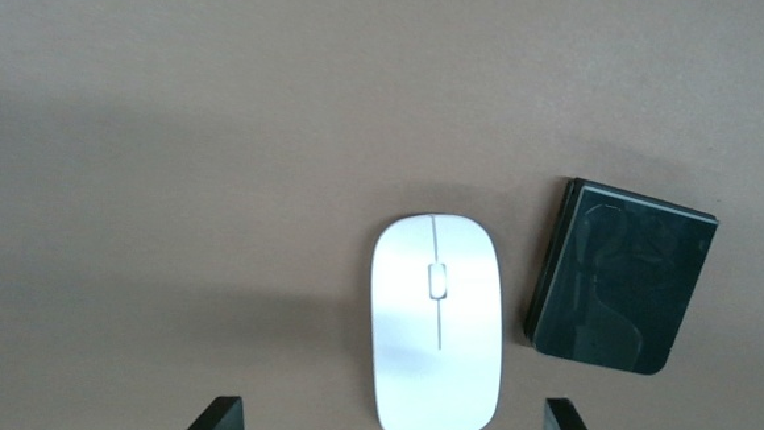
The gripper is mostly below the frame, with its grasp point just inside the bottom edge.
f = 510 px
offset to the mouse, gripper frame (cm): right 2; up 1; forward 5
